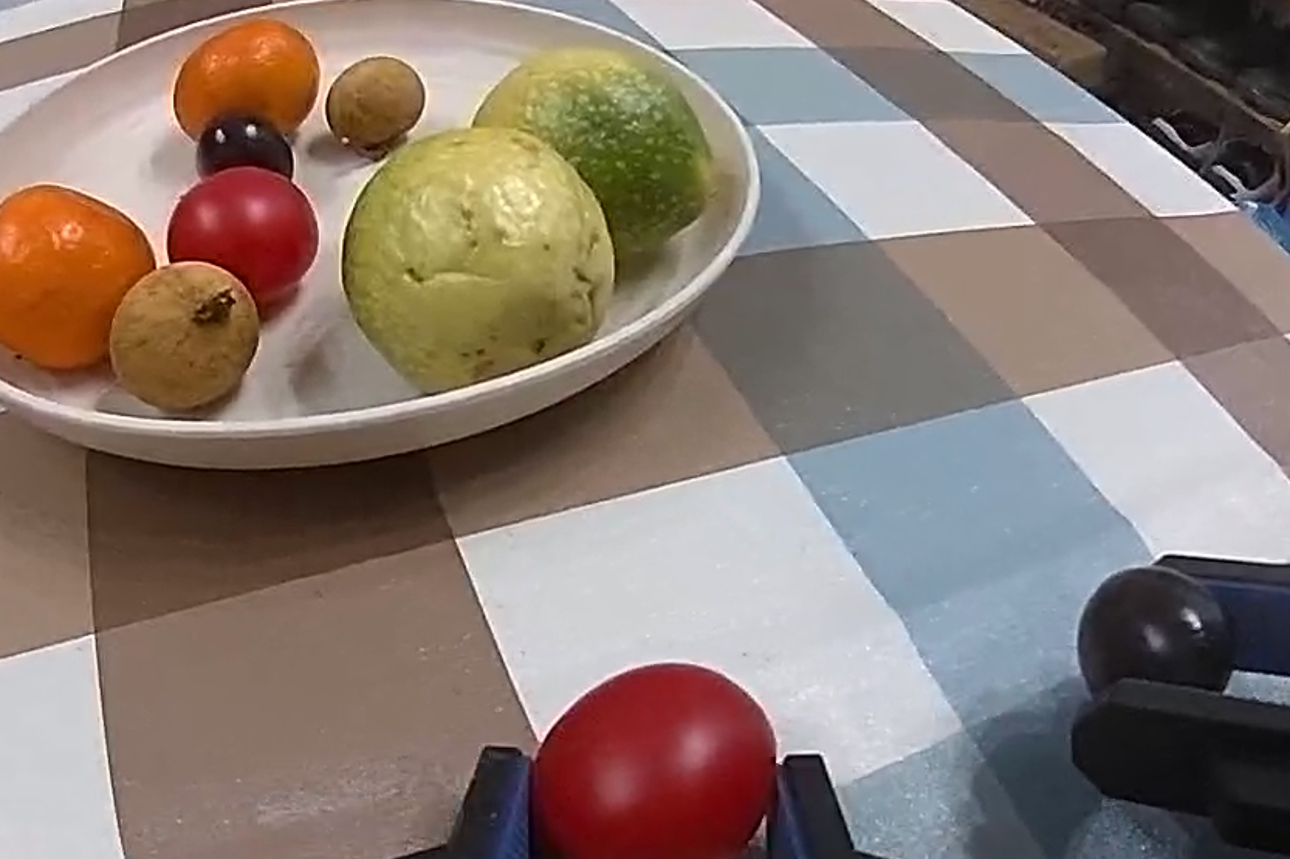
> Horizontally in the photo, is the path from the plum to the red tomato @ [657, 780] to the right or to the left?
Left.
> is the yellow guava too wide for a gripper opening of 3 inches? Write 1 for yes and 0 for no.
0
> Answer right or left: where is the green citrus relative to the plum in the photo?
Left.
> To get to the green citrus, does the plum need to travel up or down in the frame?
Up.
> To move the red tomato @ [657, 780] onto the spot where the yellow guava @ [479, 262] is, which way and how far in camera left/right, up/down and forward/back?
1.4 inches to the left / 3.4 inches up / 2.3 inches forward.
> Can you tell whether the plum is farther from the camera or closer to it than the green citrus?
Closer.
